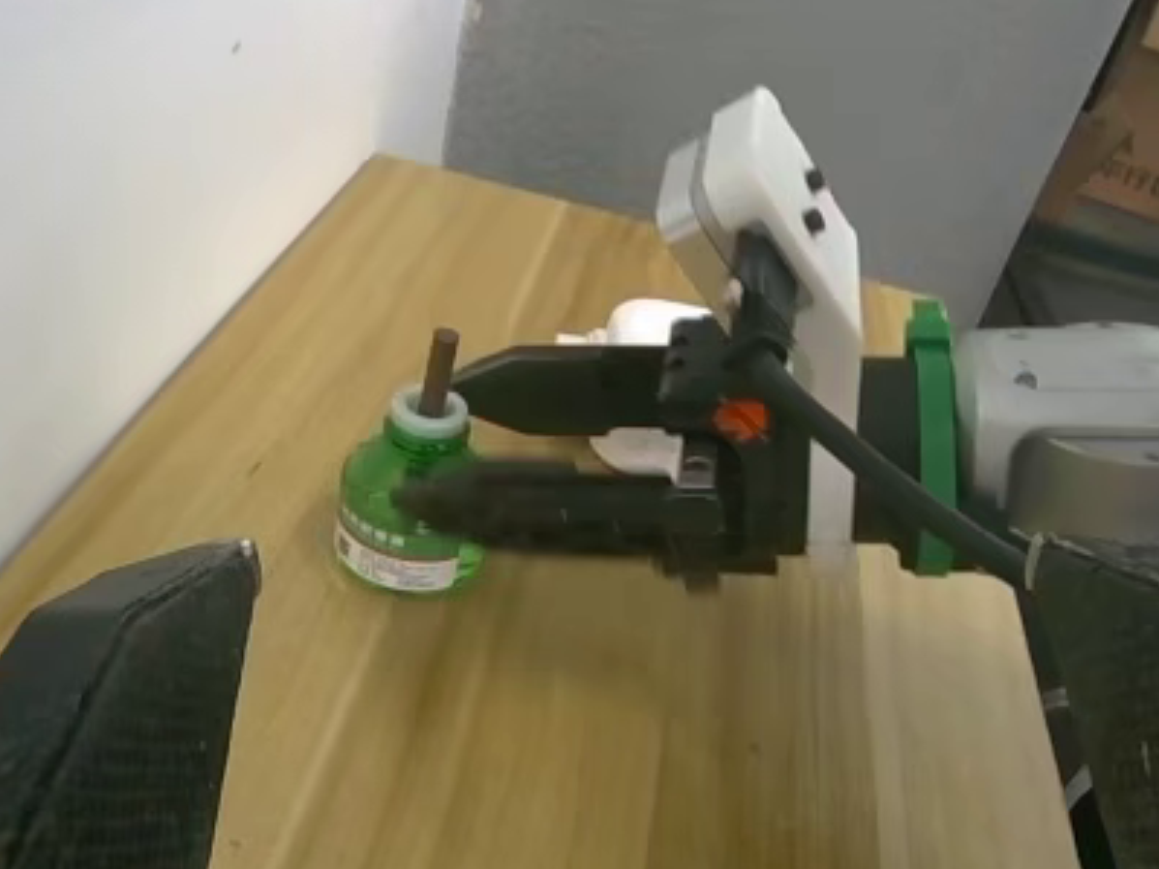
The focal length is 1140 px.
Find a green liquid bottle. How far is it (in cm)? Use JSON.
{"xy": [390, 550], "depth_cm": 31.1}
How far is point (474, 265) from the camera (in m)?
0.50
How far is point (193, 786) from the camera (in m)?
0.09
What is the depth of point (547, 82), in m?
0.69
